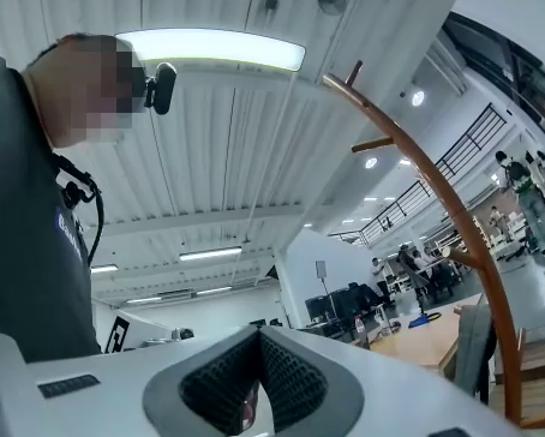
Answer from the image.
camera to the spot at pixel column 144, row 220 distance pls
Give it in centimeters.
Approximately 237.6 centimeters.

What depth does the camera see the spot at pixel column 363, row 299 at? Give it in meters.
I'd say 4.112 meters.

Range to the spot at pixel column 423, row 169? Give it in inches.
Close to 10.9 inches.

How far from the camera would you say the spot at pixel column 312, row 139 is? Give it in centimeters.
215.1 centimeters or so.

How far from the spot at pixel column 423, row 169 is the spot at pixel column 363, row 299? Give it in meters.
approx 4.850 meters

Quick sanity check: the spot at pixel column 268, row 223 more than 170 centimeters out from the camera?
Yes.

